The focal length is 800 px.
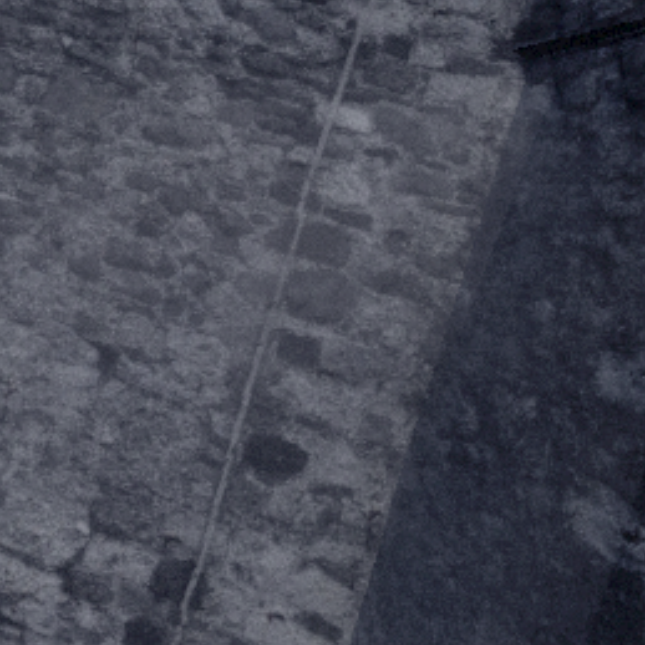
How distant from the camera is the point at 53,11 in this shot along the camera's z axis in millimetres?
4013

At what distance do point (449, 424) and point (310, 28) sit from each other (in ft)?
6.50

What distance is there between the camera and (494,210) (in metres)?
3.51

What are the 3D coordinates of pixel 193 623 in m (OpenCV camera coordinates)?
(-0.54, 1.30, 3.85)

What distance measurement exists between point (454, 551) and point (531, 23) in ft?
7.61

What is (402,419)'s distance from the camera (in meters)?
3.67

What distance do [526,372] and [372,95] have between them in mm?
1555

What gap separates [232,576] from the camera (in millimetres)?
3812

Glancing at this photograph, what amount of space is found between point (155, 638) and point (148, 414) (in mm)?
974

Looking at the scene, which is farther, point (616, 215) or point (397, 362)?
point (397, 362)

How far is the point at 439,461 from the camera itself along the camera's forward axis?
3.39m

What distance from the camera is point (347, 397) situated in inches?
146

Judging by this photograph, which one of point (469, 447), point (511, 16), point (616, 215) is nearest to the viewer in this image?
point (616, 215)

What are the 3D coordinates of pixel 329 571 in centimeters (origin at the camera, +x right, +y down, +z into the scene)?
(6, 108, 373)

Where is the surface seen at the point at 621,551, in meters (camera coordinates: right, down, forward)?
(0.91, 0.68, 2.40)

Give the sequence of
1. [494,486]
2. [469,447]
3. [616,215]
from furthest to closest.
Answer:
[469,447] > [494,486] > [616,215]

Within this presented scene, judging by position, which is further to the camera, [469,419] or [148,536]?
[148,536]

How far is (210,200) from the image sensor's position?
385 cm

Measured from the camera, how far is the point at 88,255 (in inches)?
156

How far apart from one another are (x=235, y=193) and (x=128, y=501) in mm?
1486

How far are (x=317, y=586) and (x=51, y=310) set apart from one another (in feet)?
5.82

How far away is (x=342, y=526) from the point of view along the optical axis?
372cm

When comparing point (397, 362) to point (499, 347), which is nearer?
point (499, 347)
